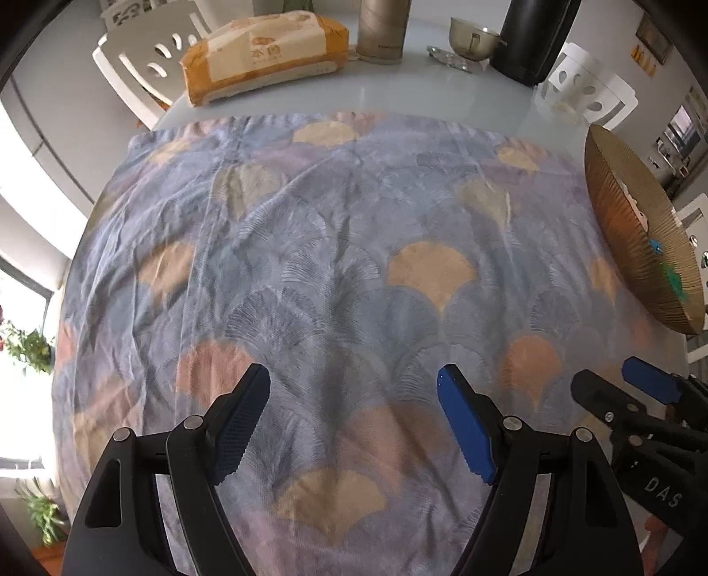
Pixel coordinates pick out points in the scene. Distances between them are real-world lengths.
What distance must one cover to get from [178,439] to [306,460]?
0.08 m

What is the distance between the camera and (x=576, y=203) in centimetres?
20.3

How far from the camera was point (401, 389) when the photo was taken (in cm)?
13.6

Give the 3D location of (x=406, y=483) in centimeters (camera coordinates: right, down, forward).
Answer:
(2.9, 9.9, 11.7)

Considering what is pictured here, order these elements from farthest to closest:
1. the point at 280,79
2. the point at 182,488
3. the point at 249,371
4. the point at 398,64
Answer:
the point at 398,64 > the point at 280,79 > the point at 249,371 > the point at 182,488

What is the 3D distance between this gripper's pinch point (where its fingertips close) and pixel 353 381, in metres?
0.01

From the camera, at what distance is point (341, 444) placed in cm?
12.4

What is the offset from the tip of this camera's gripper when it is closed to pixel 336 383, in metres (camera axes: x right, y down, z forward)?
(-0.007, 0.010, 0.004)

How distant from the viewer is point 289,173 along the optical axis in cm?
18.1

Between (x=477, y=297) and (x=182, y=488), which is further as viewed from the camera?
(x=477, y=297)

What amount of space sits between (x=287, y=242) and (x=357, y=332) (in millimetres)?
69

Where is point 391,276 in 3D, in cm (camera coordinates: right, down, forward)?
(2.4, -1.1, 15.8)

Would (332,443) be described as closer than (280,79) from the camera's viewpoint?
Yes

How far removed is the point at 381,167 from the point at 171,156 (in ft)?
0.64

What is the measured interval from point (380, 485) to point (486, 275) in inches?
5.61

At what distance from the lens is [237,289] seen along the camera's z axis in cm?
14.9

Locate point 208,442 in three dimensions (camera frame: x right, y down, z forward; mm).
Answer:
(-42, 43, 63)

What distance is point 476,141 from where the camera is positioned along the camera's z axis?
216 millimetres

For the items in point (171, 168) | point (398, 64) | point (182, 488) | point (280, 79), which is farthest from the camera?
point (398, 64)

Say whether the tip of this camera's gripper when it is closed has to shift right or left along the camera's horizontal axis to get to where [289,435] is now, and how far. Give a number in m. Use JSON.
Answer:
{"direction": "left", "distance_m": 0.031}

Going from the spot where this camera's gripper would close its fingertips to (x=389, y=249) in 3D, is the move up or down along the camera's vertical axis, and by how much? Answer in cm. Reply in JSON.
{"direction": "up", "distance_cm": 6.3}

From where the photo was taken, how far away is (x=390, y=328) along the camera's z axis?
147 millimetres

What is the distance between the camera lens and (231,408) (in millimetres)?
80

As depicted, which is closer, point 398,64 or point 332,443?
point 332,443

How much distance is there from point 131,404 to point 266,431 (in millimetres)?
94

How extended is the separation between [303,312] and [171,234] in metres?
0.12

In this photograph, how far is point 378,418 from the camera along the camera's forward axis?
12.9 cm
